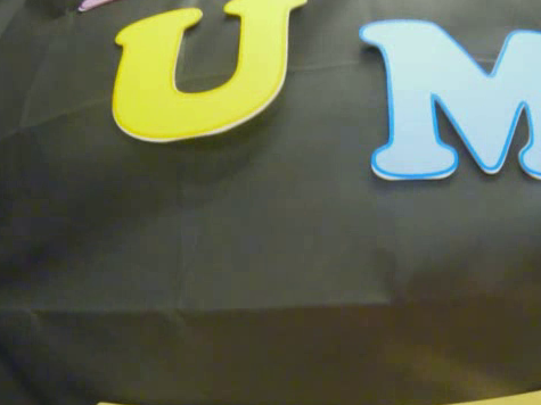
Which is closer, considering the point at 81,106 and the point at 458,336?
the point at 458,336

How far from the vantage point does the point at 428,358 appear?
1.413 ft

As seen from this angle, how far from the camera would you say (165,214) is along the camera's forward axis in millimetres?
551

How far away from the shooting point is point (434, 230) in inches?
18.28

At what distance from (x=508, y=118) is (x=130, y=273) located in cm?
64.6

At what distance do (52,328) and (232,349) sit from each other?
1.218 ft

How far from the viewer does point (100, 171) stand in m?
0.597

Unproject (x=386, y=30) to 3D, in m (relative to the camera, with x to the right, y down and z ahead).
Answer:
(0.174, -0.353, 0.547)

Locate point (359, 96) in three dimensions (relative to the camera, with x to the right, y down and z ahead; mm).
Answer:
(127, -194, 538)

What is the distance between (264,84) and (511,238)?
0.465m

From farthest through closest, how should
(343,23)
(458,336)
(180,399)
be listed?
(343,23)
(180,399)
(458,336)

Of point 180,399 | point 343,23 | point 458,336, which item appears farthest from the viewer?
point 343,23

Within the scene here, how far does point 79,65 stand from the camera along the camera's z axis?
684 mm

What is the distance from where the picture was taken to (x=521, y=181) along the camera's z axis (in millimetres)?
444

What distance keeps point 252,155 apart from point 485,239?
1.196ft

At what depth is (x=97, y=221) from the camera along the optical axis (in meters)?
0.577

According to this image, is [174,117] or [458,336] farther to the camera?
[174,117]

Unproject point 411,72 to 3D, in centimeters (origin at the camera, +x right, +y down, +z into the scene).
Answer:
(20.6, -24.8, 51.9)

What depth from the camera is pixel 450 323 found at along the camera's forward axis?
0.431 meters

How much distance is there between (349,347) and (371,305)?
76 mm

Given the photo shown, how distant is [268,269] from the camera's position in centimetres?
49.8

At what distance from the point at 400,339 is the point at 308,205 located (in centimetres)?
25.1

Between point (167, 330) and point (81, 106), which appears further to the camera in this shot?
point (81, 106)
